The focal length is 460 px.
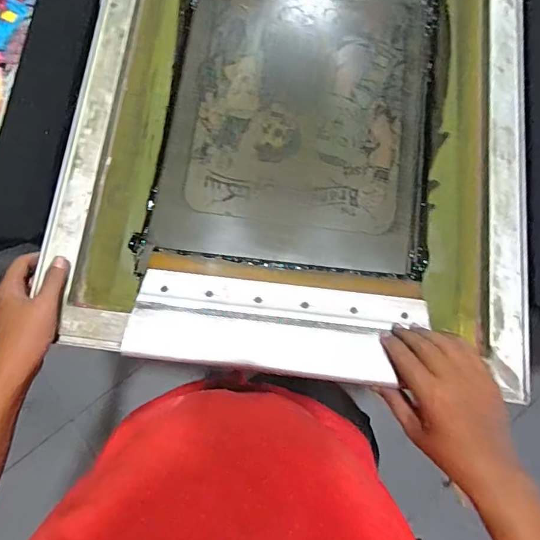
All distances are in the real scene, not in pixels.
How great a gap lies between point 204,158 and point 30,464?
1.085 m

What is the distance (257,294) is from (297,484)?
0.197 meters

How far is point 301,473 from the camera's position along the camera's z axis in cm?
35.0

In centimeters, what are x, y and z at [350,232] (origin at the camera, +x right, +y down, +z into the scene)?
(9.2, -4.5, 53.0)

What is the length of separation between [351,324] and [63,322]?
0.300 meters

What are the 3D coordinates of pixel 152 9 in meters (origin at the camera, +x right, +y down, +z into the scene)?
(-0.152, -0.339, 0.560)

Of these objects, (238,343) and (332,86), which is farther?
(332,86)

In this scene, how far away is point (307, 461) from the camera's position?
363 mm

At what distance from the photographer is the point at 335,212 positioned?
533 millimetres

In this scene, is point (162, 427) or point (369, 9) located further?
point (369, 9)

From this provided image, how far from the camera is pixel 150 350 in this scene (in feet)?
1.443

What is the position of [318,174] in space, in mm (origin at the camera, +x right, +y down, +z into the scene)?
(57, -115, 540)

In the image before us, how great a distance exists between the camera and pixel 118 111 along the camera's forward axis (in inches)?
21.37

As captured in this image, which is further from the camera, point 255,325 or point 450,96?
point 450,96

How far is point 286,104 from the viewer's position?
0.552 m

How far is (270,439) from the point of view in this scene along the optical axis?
380mm

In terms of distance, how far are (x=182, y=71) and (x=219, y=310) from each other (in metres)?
0.310

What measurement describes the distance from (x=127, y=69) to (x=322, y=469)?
49.5cm

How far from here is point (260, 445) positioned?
0.372 meters

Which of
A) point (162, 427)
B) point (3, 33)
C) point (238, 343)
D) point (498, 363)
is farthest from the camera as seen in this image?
point (3, 33)

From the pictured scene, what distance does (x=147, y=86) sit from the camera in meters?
0.545

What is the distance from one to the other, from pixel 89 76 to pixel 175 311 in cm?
30.7

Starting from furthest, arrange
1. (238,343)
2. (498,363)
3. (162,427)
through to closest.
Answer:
(498,363), (238,343), (162,427)
